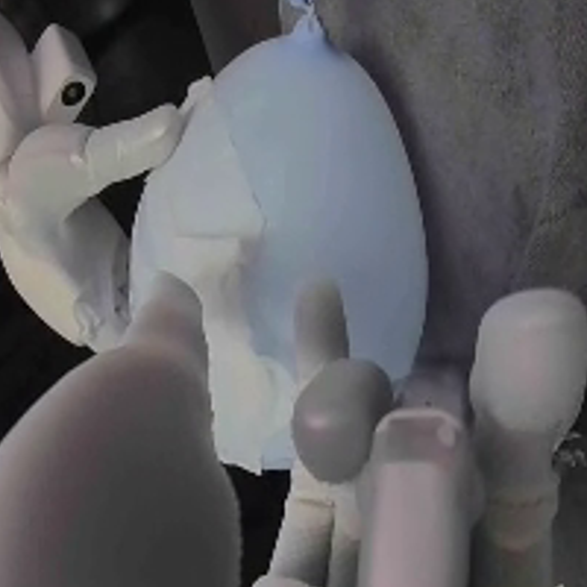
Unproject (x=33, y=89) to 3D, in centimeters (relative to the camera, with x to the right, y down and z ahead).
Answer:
(-16.8, -11.9, 22.4)

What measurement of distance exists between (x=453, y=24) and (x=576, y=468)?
0.510 feet

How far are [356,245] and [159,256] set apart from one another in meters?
0.084

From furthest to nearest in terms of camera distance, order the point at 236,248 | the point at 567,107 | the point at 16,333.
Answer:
the point at 16,333, the point at 236,248, the point at 567,107

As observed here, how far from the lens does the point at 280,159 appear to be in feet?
0.488

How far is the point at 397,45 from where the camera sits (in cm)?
17.4

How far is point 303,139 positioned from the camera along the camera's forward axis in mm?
150

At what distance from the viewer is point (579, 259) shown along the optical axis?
4.49 inches

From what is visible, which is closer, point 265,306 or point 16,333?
point 265,306

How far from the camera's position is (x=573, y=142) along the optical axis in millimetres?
101

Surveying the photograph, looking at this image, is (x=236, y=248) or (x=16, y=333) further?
(x=16, y=333)

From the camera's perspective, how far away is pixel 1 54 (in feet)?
0.674

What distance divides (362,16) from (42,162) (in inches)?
7.20

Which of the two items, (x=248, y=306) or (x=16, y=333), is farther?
(x=16, y=333)

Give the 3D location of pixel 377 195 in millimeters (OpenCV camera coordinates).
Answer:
(33, -31, 155)

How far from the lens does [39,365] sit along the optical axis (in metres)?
0.906

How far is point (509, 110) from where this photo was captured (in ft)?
0.422

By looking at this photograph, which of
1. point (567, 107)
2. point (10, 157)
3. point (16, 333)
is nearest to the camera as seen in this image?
point (567, 107)

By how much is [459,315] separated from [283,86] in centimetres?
13.2

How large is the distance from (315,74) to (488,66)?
65 mm

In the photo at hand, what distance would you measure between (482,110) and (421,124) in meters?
0.043

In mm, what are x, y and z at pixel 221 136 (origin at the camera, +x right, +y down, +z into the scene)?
(-28, -51, 155)

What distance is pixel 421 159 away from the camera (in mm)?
194
